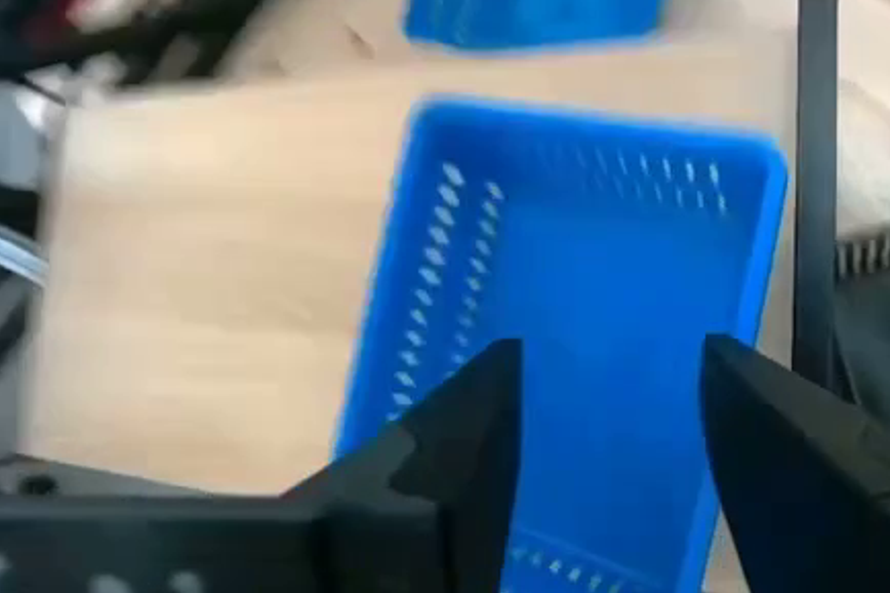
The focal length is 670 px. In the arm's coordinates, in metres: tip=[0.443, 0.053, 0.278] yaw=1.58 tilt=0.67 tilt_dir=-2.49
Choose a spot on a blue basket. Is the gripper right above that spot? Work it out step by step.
Blue basket: pixel (562, 308)
Going straight down, the gripper lands at: (793, 363)
Gap right in the image ≈ -0.064 m
Gap up in the image ≈ 0.020 m
Image right, in the arm's axes = (cos(yaw), sin(yaw)) = (cos(1.58), sin(1.58)) = (-0.009, 1.000)
Image up, in the arm's axes = (-sin(yaw), cos(yaw)) = (-1.000, -0.009)
Move = gap right * image right + gap up * image up = -0.064 * (-0.009, 1.000) + 0.020 * (-1.000, -0.009) = (-0.019, -0.064) m
Target = tip + move = (0.443, 0.053) + (-0.019, -0.064) = (0.424, -0.011) m
Length of the move = sqrt((-0.019)^2 + (-0.064)^2) = 0.067 m
Lined up (within 0.02 m)? 0.067 >= 0.02, so no
